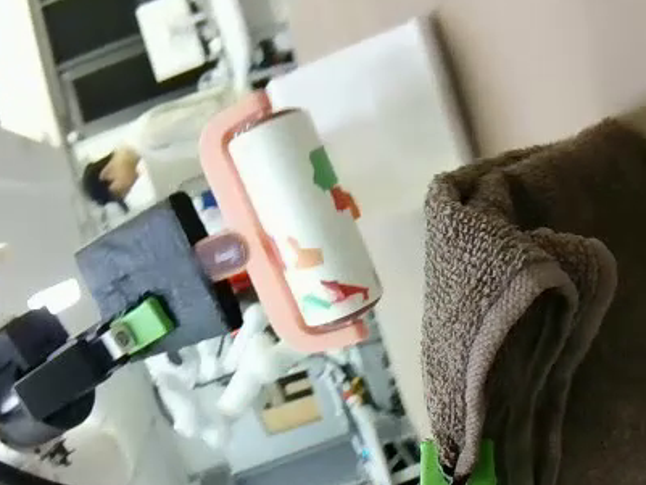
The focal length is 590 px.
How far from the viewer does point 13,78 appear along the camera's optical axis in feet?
16.953

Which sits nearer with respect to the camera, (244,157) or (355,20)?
(244,157)

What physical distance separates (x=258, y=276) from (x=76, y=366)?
13.2 centimetres

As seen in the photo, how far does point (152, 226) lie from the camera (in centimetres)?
31.4

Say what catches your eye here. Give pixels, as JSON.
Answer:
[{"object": "cloth", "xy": [575, 368]}]

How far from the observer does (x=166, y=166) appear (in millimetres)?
2226

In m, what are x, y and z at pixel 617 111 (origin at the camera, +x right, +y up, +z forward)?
(0.105, 0.049, 0.190)

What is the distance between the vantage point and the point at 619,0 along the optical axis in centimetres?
16.7

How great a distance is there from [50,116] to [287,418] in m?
4.073

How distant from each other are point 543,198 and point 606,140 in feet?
0.107

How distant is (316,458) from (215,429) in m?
3.627

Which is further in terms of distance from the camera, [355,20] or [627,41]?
[355,20]

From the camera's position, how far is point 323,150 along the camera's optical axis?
282 millimetres

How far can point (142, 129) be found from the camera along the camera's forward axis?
87.76 inches

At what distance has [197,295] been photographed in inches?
12.42

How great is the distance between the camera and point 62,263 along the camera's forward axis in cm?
466.5

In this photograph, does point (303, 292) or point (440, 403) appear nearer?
point (440, 403)

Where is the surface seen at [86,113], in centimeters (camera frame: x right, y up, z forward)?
(-246.3, 138.4, 573.6)
